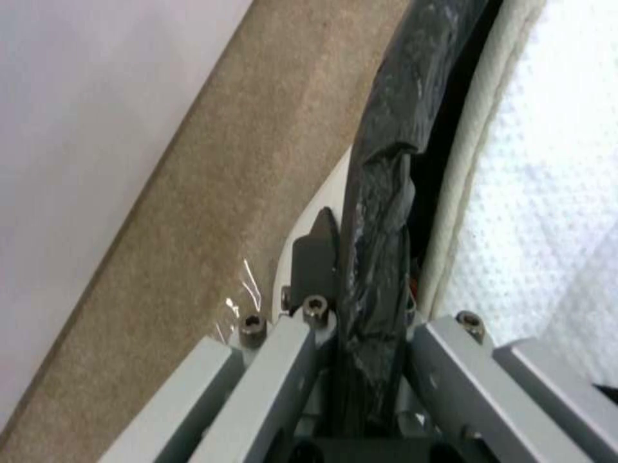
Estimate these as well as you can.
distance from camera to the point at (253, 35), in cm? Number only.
54.1
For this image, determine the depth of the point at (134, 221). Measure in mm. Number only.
404
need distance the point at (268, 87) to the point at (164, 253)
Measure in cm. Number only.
25.1
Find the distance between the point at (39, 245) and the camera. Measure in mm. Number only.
292
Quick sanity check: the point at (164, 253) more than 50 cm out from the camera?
no
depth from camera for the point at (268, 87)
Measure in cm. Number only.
50.2
